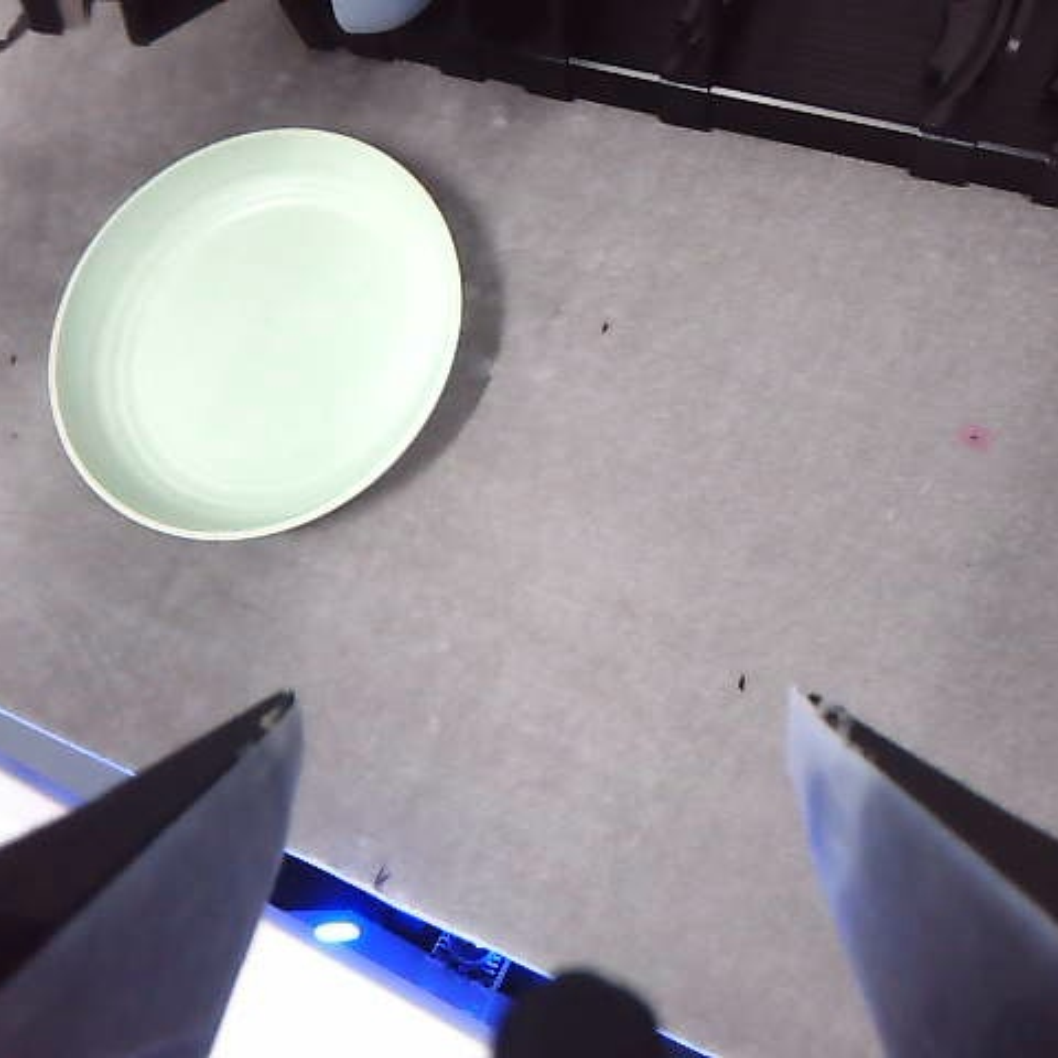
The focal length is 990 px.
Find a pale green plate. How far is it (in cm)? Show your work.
Position in the image: (254, 336)
Endpoints: (98, 493), (413, 178)
Apparent size = sqrt((413 - 98)^2 + (493 - 178)^2) = 445 px
Physical size ≈ 20.0 cm
Distance from the camera = focal length * physical size / apparent size = 990 * 20.0 / 445 = 44.5 cm
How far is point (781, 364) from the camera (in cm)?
41.5
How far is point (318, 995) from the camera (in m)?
0.391
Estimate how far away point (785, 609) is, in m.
0.390
